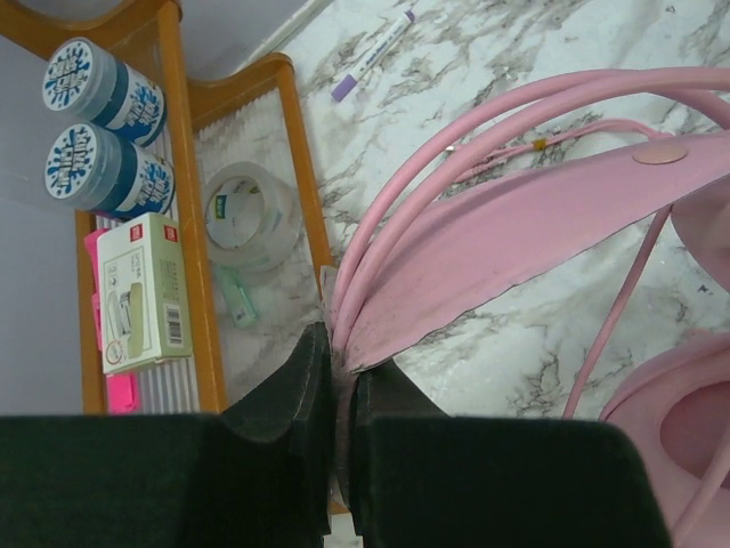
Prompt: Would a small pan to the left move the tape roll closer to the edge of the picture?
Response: No

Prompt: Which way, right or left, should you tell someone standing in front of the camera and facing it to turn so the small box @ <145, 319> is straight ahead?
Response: Right

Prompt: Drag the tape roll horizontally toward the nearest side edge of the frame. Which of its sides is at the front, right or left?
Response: Left

